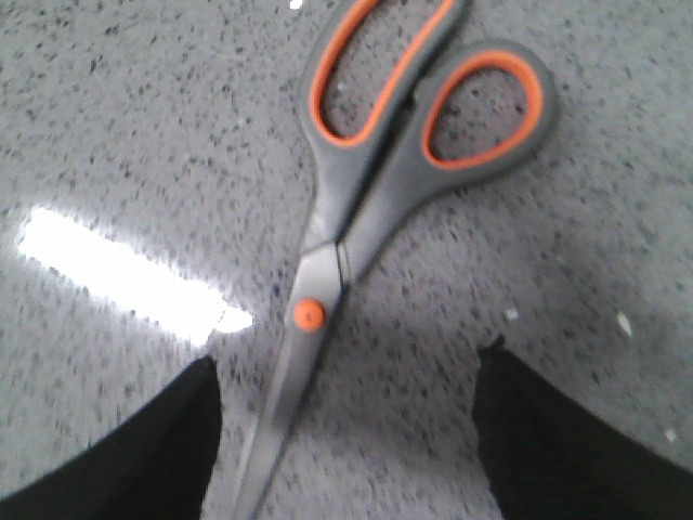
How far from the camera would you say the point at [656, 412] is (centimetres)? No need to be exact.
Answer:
The point at [656, 412] appears at a camera distance of 18 centimetres.
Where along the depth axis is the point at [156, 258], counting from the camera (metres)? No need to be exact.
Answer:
The range from the camera to the point at [156, 258] is 0.18 metres.
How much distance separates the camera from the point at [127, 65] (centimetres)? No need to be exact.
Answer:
In camera coordinates, the point at [127, 65] has a depth of 18 centimetres.
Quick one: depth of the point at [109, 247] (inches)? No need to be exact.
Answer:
Seen from the camera, the point at [109, 247] lies at a depth of 7 inches.
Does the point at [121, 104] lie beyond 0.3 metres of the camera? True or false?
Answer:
False.
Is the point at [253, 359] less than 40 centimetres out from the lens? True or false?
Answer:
True.
